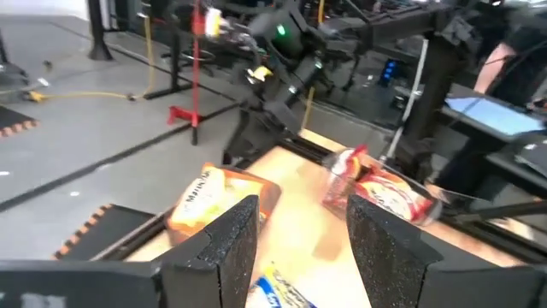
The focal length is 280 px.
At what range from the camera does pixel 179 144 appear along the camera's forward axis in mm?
2208

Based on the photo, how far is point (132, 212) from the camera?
4.950 ft

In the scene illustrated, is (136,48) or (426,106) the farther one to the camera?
(136,48)

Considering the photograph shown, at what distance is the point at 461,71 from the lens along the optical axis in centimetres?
53.3

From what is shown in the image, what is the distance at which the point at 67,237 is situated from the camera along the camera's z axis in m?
1.325

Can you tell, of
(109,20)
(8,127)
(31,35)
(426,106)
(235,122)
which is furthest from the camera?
(109,20)

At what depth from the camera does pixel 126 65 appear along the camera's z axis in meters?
3.269

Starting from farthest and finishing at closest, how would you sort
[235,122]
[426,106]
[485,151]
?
1. [235,122]
2. [485,151]
3. [426,106]

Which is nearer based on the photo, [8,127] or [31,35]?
[8,127]

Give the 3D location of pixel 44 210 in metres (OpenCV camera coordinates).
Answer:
(-1.200, 0.276, 1.420)

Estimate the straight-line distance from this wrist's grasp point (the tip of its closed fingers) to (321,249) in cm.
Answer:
46.7

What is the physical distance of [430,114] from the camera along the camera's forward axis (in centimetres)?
59.4

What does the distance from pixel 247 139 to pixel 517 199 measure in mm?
1046

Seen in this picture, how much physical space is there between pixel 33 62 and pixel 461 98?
12.258 ft

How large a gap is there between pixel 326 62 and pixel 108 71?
3313mm

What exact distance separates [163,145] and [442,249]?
228.0 centimetres

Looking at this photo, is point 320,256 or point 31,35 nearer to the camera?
point 320,256

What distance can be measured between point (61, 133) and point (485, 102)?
261.5cm

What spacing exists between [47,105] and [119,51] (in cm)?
159.9

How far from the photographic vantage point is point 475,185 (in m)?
1.037

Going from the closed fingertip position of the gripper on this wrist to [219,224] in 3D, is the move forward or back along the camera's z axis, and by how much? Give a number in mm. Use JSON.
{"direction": "back", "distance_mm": 32}

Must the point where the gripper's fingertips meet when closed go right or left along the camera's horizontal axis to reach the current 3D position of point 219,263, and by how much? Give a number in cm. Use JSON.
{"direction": "left", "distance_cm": 2.2}

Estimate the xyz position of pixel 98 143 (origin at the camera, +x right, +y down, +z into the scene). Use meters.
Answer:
(-1.285, -0.098, 1.988)

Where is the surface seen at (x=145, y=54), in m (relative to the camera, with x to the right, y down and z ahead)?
(-1.703, -1.338, 3.588)

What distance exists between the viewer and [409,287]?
0.208 feet

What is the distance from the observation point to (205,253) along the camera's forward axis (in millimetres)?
62

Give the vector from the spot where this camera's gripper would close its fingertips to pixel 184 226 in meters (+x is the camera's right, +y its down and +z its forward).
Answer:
(-0.146, 0.083, 0.298)
